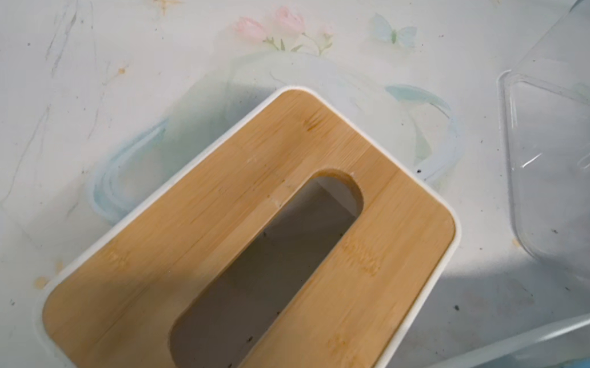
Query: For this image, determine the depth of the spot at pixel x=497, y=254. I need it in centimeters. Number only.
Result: 27.3
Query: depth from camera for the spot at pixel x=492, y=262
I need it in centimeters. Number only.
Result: 26.9
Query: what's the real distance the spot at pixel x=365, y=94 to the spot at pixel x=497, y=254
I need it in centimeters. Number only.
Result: 14.1
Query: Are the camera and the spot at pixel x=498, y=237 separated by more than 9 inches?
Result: Yes.
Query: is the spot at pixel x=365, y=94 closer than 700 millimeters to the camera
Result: Yes.
